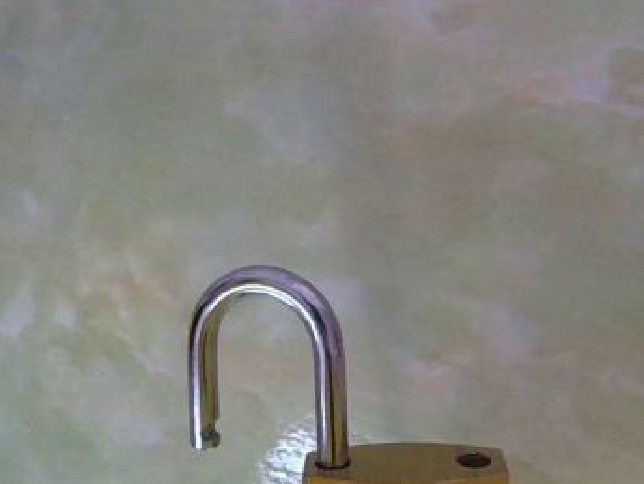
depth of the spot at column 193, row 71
approximately 13.7 cm
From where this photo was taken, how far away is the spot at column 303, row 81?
approximately 12.6 cm
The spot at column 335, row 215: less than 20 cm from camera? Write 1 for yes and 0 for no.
1
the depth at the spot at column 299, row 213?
approximately 12.8 cm
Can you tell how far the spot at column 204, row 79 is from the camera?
approximately 13.6 cm
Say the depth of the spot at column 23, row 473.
approximately 16.7 cm
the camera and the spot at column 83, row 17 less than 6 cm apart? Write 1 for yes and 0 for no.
0
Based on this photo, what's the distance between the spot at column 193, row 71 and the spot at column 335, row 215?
approximately 4.0 cm
